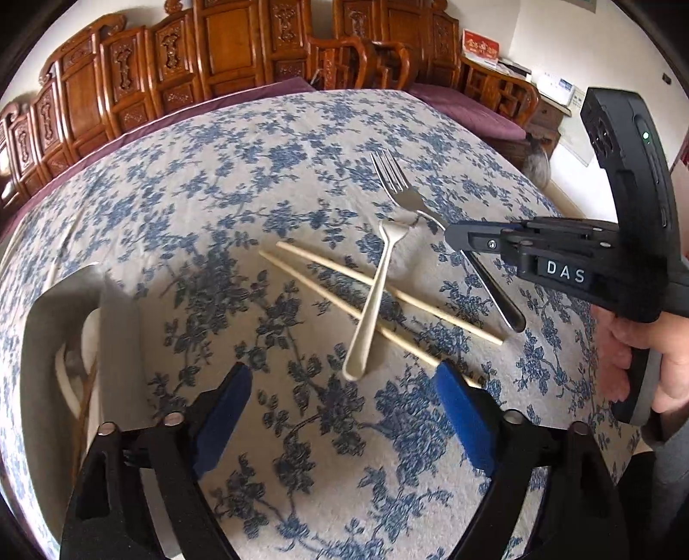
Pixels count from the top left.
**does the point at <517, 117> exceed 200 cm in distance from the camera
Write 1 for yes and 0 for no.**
0

